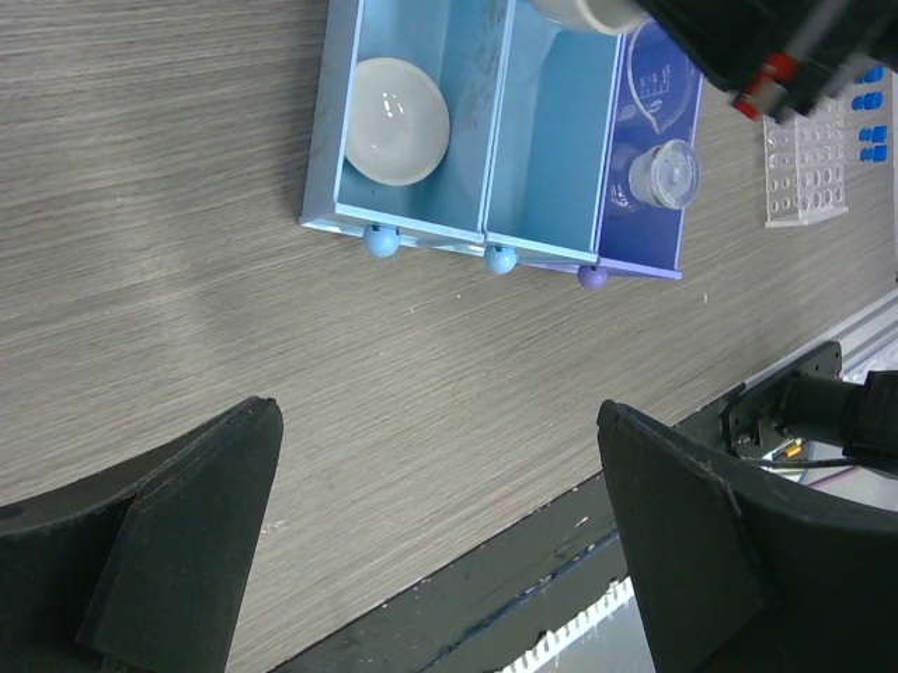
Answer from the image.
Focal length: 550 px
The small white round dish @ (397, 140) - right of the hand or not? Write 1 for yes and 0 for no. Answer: 0
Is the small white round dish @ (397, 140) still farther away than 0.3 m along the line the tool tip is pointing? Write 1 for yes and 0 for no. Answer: 0
